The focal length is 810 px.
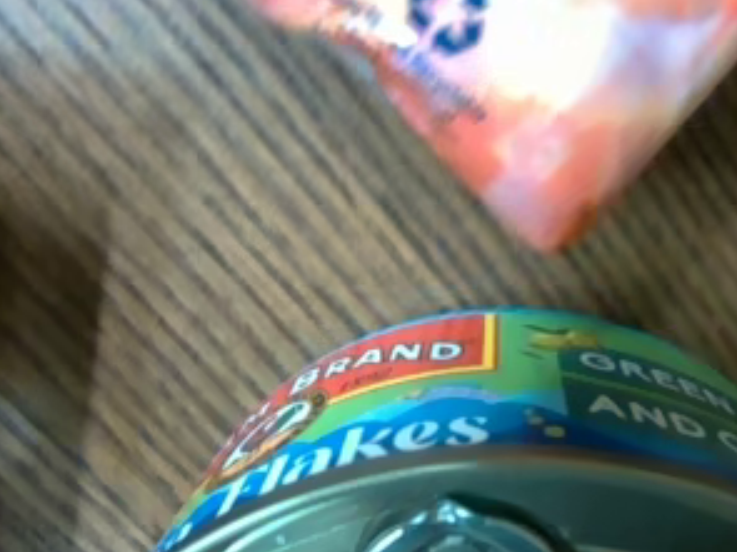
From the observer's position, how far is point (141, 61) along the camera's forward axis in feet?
0.261

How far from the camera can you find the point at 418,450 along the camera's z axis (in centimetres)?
6.0

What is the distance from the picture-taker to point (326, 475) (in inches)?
2.41

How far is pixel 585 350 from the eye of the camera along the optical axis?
7.2cm

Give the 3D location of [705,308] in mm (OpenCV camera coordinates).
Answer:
(34, 3, 78)

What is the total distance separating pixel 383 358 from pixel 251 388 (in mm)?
18

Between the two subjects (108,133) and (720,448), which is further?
(108,133)

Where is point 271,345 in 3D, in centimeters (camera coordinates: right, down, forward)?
(-1.0, 0.7, 8.6)

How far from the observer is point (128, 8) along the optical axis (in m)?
0.078

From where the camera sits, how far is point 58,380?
0.091 m

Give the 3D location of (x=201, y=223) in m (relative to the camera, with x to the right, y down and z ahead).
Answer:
(-0.016, -0.005, 0.083)

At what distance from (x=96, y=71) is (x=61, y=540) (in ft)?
0.171

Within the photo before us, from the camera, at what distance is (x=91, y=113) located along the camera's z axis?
8.2cm

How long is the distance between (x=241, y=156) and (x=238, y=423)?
2.8 cm

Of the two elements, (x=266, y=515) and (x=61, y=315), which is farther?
(x=61, y=315)

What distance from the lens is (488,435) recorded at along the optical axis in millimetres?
60

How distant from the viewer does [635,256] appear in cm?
7.8

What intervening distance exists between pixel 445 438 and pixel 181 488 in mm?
43

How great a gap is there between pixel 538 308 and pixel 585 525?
0.028m

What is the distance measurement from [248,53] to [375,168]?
0.050 ft
